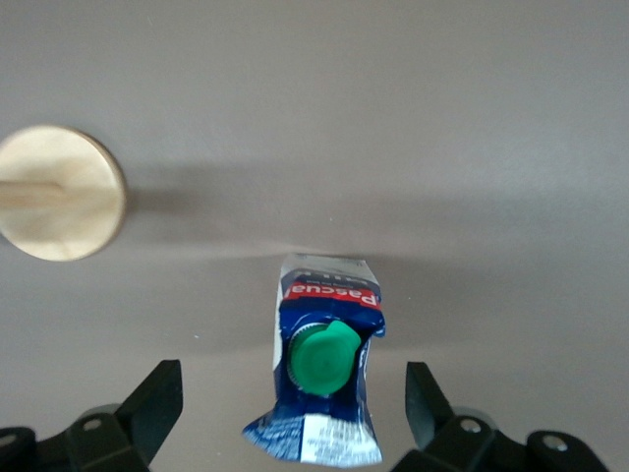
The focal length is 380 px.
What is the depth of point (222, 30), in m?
0.34
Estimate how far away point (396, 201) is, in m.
0.36
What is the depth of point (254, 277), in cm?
37.1
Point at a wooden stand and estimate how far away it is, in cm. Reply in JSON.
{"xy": [62, 182], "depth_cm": 34.8}
